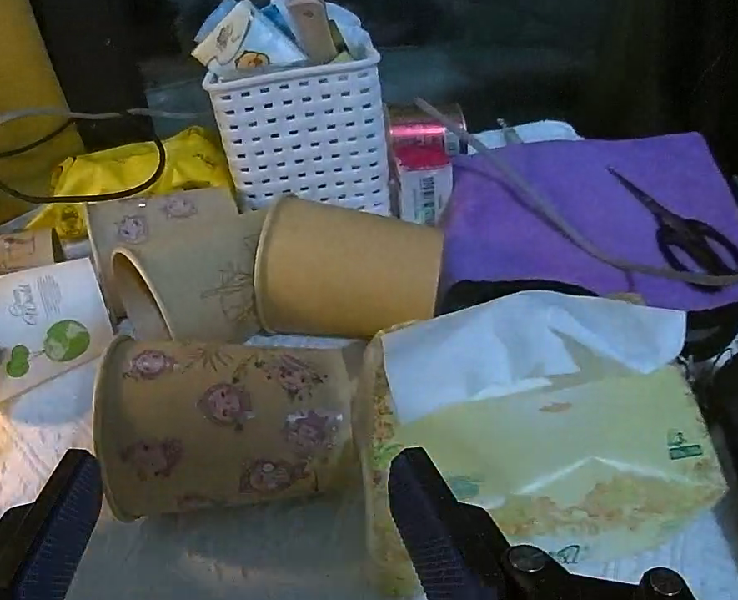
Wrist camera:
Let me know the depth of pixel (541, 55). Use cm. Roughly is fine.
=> approx. 61 centimetres
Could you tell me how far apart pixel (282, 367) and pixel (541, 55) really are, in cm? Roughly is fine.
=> approx. 63 centimetres
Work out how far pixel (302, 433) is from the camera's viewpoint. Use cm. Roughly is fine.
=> approx. 16 centimetres
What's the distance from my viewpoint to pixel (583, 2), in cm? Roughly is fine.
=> approx. 60 centimetres
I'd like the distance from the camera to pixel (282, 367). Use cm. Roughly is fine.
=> approx. 17 centimetres
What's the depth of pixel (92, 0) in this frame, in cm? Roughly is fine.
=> approx. 30 centimetres
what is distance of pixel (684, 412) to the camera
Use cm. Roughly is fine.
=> approx. 15 centimetres
